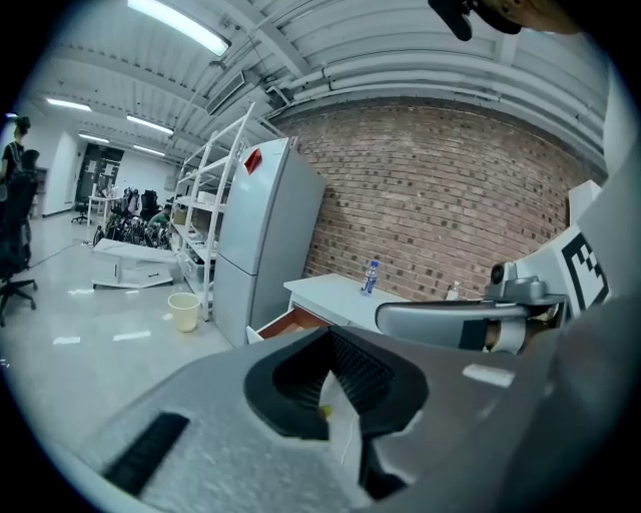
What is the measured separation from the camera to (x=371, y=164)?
43.72 inches

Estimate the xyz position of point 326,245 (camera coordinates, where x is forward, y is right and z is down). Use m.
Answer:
(1.291, 0.007, -0.070)

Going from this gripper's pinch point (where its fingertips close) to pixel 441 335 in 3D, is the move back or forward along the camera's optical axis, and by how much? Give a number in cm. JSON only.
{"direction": "back", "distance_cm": 3.2}

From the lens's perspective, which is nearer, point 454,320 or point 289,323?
point 454,320

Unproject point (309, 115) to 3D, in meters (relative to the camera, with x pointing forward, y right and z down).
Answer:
(1.438, -0.182, -1.663)

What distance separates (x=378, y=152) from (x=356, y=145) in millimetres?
225

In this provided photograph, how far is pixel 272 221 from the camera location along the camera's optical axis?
2.850 ft

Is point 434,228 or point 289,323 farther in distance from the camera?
point 434,228

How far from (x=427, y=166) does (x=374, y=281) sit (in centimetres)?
94.0

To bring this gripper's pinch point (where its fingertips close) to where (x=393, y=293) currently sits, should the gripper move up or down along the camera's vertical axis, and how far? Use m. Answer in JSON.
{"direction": "down", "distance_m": 0.230}

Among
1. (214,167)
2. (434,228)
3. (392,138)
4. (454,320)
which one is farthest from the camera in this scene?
(214,167)

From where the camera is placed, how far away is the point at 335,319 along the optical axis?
64.5 centimetres

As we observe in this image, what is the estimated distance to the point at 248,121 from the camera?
1.017 m

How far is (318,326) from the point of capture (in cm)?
71.2

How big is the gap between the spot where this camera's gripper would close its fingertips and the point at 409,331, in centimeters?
5.4

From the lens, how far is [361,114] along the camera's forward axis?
113.9 centimetres

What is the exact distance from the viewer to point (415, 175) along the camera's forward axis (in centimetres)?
95.4

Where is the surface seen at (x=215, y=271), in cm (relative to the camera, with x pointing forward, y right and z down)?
(106.0, -87.9, 13.7)

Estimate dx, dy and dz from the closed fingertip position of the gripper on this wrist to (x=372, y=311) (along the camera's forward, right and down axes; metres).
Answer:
(0.555, 0.211, 0.213)

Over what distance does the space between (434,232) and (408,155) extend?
2.074 feet

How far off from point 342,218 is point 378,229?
0.312m

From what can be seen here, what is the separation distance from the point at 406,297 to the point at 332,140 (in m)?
1.541

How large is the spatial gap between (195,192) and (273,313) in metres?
1.720

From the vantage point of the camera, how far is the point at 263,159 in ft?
2.702

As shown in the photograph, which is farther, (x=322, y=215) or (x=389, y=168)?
(x=322, y=215)

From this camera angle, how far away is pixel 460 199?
80.9cm

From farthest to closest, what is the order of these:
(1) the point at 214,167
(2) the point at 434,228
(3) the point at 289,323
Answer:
(1) the point at 214,167, (2) the point at 434,228, (3) the point at 289,323
